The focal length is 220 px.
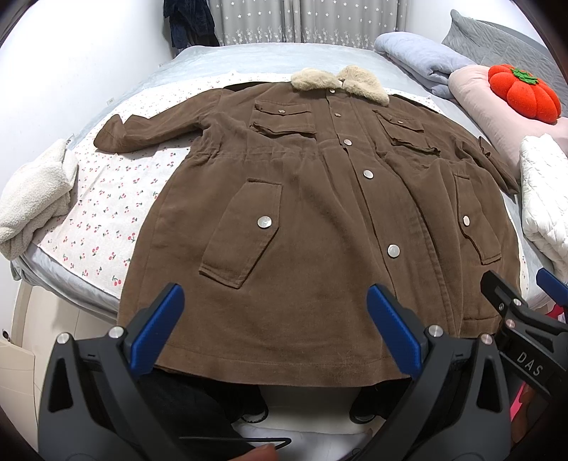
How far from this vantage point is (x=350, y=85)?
17.08 inches

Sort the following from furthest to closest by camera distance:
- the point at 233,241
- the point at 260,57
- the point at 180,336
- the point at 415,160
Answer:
the point at 260,57, the point at 415,160, the point at 233,241, the point at 180,336

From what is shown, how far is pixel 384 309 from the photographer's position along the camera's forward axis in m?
0.086

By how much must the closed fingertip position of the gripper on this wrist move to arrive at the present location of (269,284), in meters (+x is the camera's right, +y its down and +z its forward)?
(-0.004, 0.015, 0.061)

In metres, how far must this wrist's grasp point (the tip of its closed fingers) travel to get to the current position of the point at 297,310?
0.062

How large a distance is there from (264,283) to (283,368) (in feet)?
0.256

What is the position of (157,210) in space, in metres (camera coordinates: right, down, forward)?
(-0.145, -0.024, 0.241)

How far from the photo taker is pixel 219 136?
342mm

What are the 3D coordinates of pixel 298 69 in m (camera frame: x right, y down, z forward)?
(0.089, -0.610, 0.662)

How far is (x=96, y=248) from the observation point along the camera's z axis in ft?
0.839

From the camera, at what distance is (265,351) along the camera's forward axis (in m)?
0.160

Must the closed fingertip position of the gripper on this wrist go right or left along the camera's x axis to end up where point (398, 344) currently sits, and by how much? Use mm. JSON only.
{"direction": "right", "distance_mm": 51}

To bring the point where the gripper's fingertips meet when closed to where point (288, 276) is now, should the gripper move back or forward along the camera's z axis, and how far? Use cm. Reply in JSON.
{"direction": "forward", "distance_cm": 6.4}

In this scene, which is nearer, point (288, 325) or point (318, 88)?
point (288, 325)

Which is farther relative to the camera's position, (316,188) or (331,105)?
(331,105)

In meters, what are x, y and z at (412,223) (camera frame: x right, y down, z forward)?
(0.155, -0.007, 0.210)

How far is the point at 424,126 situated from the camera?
0.378 m

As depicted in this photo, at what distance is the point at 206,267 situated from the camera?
20.2cm

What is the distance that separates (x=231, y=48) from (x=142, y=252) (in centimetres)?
147.4

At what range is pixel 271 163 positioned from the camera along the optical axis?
29.2 centimetres

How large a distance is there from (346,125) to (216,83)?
0.505 m

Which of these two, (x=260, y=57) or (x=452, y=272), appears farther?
(x=260, y=57)

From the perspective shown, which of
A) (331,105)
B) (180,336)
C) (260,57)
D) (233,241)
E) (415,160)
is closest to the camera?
(180,336)

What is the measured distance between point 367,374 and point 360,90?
0.562 metres

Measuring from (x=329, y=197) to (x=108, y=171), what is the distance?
1.459ft

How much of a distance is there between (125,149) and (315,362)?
531 mm

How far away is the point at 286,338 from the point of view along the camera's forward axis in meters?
0.165
